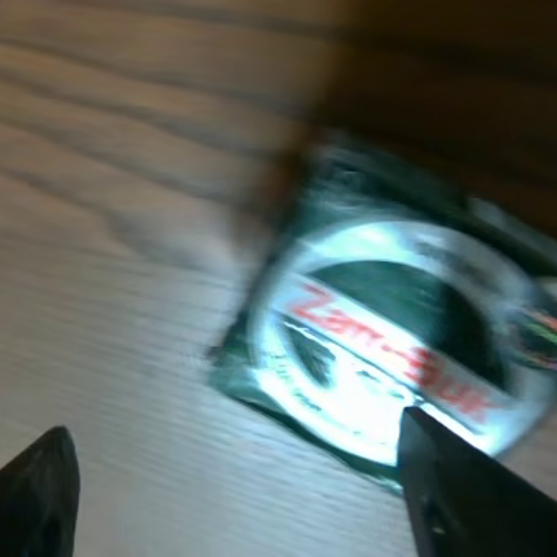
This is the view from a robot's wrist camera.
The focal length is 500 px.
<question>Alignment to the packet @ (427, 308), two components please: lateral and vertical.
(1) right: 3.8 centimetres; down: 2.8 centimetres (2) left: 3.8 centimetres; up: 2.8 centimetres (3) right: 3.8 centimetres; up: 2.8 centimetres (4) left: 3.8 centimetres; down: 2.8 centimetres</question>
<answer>3</answer>
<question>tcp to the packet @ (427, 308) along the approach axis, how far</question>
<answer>0.9 centimetres</answer>
